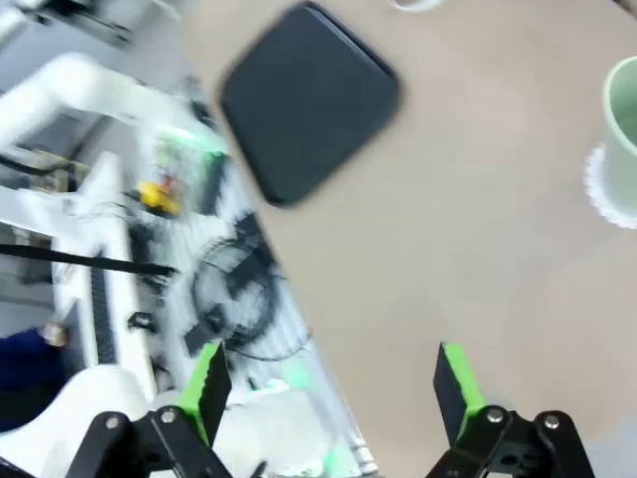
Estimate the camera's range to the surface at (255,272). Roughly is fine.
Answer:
Depth: 75 cm.
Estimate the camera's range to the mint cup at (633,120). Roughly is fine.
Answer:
Depth: 27 cm.
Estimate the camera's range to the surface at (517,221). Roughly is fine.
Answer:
Depth: 37 cm.
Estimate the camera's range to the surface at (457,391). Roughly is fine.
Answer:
Depth: 11 cm.
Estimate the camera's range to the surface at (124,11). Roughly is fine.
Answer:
Depth: 315 cm.
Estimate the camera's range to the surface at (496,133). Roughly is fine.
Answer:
Depth: 40 cm.
